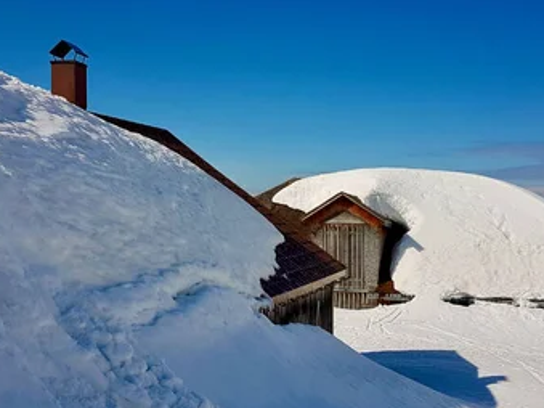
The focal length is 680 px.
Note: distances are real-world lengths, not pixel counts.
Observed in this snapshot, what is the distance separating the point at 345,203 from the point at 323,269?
39.5ft

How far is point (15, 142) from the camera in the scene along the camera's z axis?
24.6ft

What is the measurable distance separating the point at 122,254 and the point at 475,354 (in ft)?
37.4

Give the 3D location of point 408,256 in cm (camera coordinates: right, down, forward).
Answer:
(481, 184, 2400)

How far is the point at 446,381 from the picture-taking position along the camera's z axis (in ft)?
43.1

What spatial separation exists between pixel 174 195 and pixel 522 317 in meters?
15.0

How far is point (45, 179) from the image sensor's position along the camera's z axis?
7.37m

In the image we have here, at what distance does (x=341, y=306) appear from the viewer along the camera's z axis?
24.0m

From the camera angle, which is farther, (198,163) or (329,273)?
(198,163)

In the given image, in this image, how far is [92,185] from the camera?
7879mm

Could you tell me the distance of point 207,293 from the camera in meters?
8.06

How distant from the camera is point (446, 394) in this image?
1189 centimetres

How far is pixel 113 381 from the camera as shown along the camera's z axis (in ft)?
19.4

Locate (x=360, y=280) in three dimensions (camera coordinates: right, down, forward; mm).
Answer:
(3081, 2660, 23781)

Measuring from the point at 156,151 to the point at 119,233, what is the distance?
125 inches

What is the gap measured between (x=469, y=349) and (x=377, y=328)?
10.2 ft

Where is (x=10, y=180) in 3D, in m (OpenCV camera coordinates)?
(-2.65, -0.24, 6.84)

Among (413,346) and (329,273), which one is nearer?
(329,273)

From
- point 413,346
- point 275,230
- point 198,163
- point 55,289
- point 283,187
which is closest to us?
point 55,289

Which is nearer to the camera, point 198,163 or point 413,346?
point 198,163

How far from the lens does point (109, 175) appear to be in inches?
331

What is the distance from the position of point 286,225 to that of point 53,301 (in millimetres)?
7253

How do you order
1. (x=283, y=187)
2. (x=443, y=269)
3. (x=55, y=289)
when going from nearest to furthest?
(x=55, y=289) < (x=443, y=269) < (x=283, y=187)
